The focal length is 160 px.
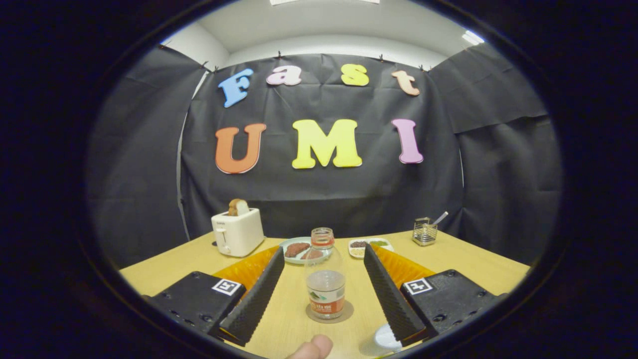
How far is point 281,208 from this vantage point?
74.7cm

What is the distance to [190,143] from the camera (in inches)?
28.31

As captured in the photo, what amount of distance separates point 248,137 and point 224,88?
62.1 centimetres

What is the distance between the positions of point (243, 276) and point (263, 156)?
77.8 cm

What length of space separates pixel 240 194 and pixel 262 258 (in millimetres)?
732

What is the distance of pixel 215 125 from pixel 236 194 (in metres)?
0.532

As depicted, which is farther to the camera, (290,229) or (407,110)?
(407,110)

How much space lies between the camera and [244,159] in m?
0.771

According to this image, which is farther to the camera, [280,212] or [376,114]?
[376,114]

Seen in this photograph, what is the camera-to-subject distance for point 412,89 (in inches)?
35.95

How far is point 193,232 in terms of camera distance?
70.4 cm

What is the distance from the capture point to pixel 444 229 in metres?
0.805

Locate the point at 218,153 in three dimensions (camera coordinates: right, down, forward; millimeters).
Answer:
(-593, -206, 762)

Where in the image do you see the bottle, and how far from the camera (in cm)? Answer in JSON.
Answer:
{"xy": [326, 278], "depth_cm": 17.9}

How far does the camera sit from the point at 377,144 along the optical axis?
2.726 feet

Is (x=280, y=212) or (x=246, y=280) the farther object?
(x=280, y=212)

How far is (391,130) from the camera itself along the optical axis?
2.787 ft

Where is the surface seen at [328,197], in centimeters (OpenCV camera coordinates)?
(2.0, 6.4, 77.0)
